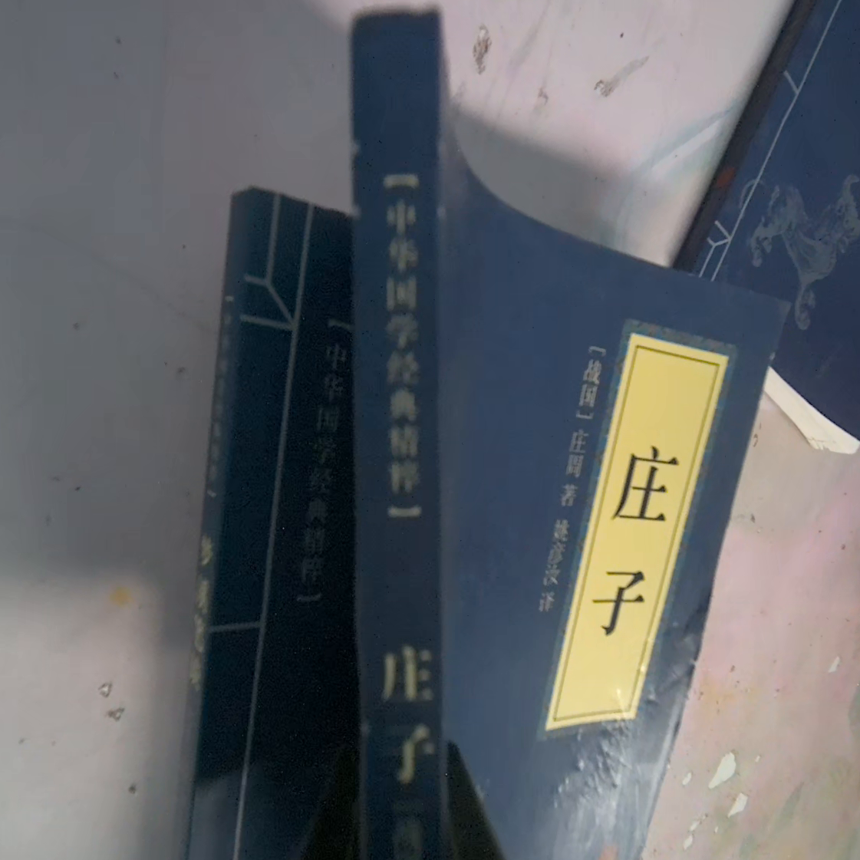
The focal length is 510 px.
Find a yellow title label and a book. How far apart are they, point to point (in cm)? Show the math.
Yellow title label: pixel (668, 389), depth ≈ 12.2 cm
Book: pixel (561, 370), depth ≈ 10.7 cm
Gap in the image plane ≈ 3.1 cm
Depth gap = 12.2 - 10.7 = 1.5 cm
Distance = √(gap in the image plane² + depth gap²) = √(3.1² + 1.5²) = 3.4 cm
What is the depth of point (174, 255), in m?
0.104
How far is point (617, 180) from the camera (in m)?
0.150
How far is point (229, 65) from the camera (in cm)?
10.1
